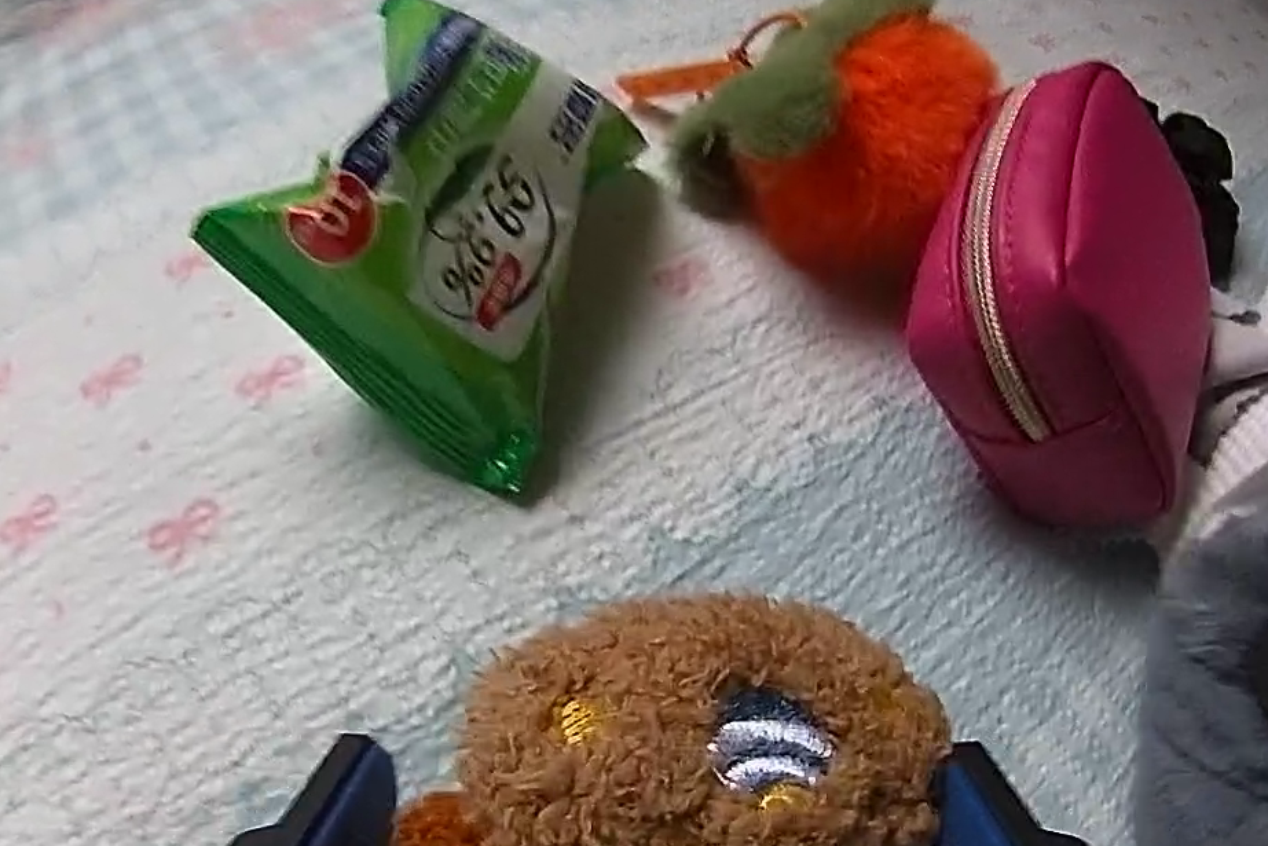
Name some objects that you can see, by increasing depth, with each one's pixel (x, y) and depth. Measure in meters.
pink zipper pouch: [1059, 318]; 0.130 m
black scrunchie: [1204, 156]; 0.223 m

